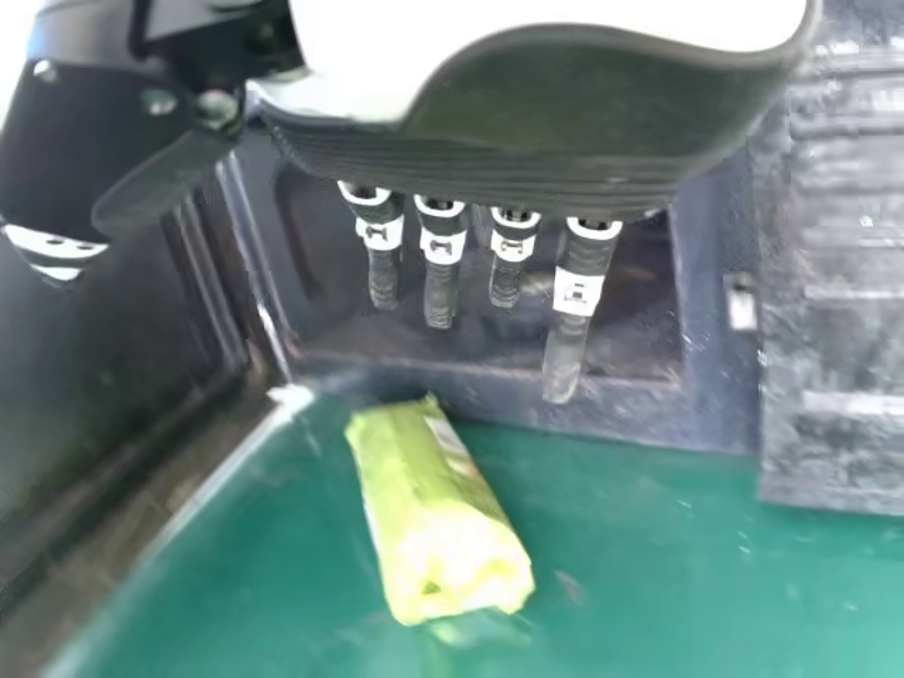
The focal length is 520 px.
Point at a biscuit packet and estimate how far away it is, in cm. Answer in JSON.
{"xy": [431, 510], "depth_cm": 18.5}
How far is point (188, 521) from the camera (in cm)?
26.9
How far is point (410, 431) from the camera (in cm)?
24.9
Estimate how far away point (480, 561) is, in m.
0.18
